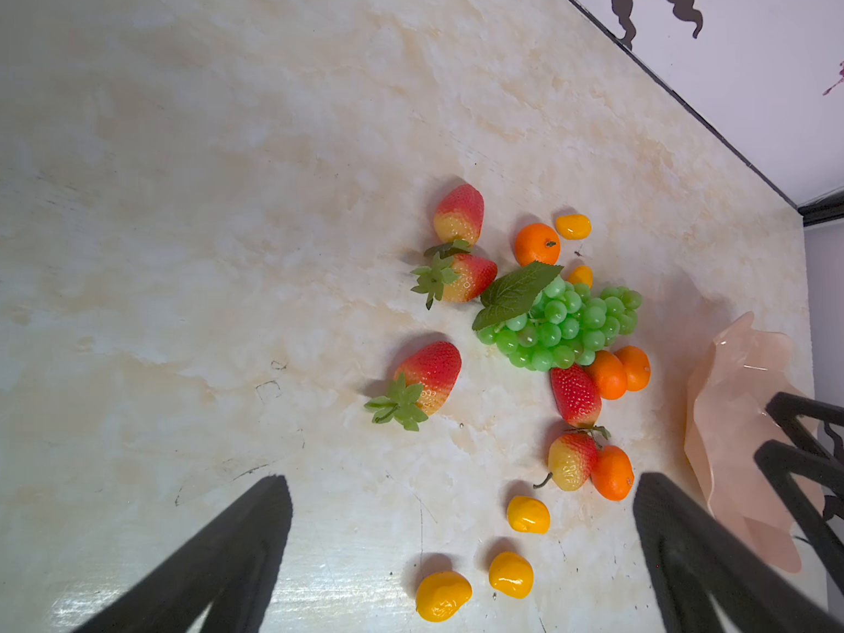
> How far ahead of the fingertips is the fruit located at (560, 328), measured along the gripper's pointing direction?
~8.0 inches
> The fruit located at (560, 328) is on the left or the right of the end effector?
right
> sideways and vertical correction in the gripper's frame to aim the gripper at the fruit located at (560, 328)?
right by 3.5 inches / down by 3.1 inches
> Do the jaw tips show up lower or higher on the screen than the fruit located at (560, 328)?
lower
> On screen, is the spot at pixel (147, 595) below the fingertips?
yes
